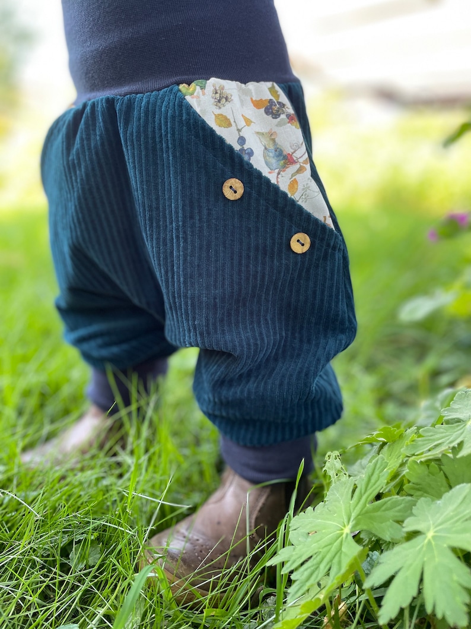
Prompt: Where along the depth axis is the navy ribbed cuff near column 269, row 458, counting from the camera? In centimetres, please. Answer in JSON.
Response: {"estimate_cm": 58.7}

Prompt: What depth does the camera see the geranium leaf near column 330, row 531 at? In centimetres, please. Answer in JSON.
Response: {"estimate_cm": 46.4}

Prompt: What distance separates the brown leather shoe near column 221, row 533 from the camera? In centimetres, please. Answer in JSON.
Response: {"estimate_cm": 57.8}

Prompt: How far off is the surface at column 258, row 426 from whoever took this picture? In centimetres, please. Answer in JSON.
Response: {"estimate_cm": 56.8}

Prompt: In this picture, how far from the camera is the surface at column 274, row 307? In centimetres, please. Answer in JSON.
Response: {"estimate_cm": 53.8}

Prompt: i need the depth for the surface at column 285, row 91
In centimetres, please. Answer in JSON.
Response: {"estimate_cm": 54.4}

